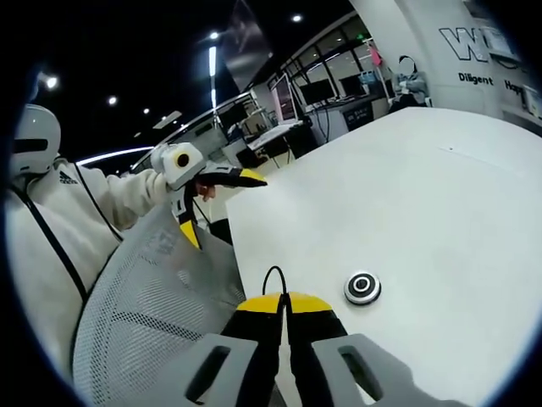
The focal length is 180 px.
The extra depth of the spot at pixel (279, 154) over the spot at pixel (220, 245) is 3.317 meters.
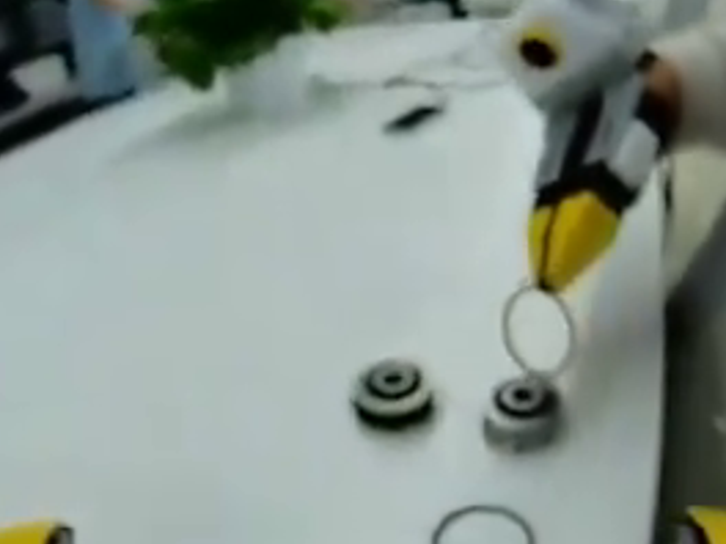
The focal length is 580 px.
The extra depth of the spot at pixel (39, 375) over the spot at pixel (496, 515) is 0.130 meters.
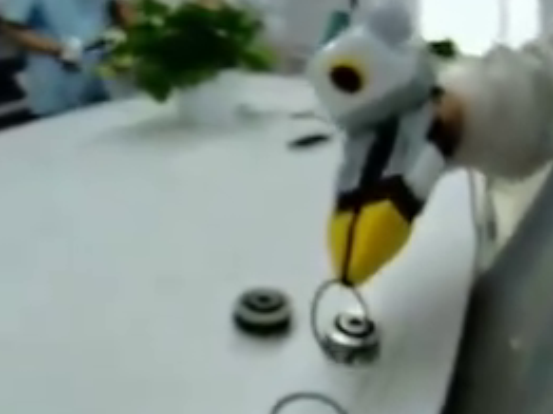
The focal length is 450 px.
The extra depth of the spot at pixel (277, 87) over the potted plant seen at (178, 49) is 0.776 meters.
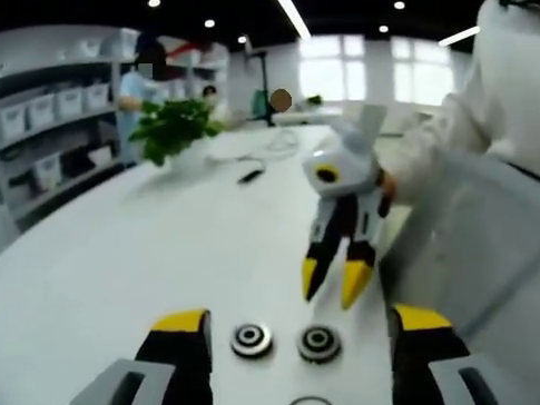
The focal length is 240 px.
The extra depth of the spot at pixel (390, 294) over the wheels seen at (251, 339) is 0.063 meters.
